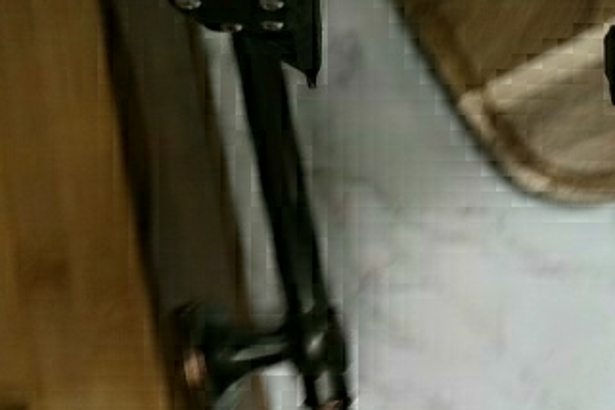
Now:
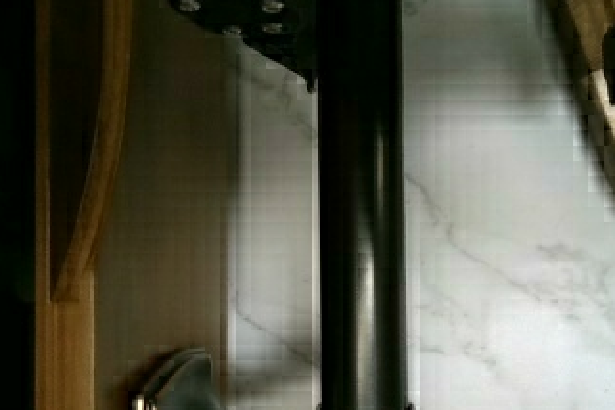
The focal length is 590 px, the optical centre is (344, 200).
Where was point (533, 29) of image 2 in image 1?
[426, 72]
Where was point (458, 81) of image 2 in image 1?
[385, 114]
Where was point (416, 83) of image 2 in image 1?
[359, 120]
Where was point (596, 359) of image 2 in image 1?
[507, 276]
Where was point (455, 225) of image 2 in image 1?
[400, 206]
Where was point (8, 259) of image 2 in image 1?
[148, 241]
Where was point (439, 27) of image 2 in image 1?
[367, 82]
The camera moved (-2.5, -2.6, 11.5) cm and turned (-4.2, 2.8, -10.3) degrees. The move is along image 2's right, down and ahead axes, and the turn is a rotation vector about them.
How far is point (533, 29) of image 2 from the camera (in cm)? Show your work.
Same point in image 1: (426, 72)
Lens distortion: small
With the camera's turn undone = (426, 72) rotated by (4.2, -2.8, 10.3) degrees = (424, 42)
Parallax in x = 424 − 533 = -109 px
Pixels from centre = 424 − 344 = 80 px
Depth = (focal length × move right − pixels from centre × move ahead) ÷ parallax = (590 × (-2.5) − 80 × 11.5) ÷ (-109) = (-1475 − 920) ÷ (-109) = -2395 ÷ (-109) = 22.0 cm
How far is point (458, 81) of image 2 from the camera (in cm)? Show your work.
Same point in image 1: (385, 114)
Lens distortion: small
With the camera's turn undone = (385, 114) rotated by (4.2, -2.8, 10.3) degrees = (375, 76)
Parallax in x = 375 − 458 = -83 px
Pixels from centre = 375 − 344 = 31 px
Depth = (focal length × move right − pixels from centre × move ahead) ÷ parallax = (590 × (-2.5) − 31 × 11.5) ÷ (-83) = (-1475 − 356.5) ÷ (-83) = -1831.5 ÷ (-83) = 22.1 cm
